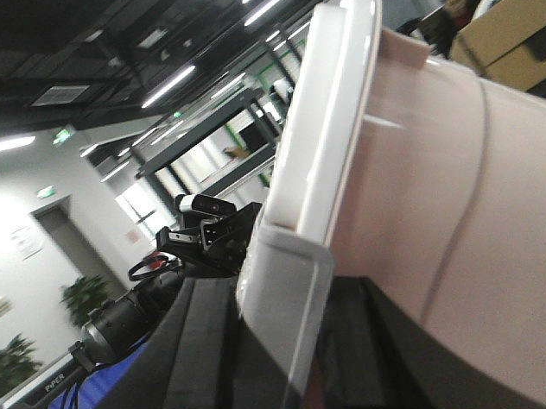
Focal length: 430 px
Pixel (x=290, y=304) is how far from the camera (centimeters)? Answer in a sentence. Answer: Pixel (x=290, y=304) is at a depth of 9.0 cm.
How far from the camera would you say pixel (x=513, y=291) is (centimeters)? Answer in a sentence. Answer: From where the picture was taken, pixel (x=513, y=291) is about 12.1 cm away.
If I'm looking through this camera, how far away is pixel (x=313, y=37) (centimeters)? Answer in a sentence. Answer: The depth of pixel (x=313, y=37) is 10.1 cm.
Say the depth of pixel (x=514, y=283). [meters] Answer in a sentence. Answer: From the lens, pixel (x=514, y=283) is about 0.121 m away.
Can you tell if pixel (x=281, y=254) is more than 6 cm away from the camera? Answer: Yes
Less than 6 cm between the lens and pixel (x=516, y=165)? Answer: No
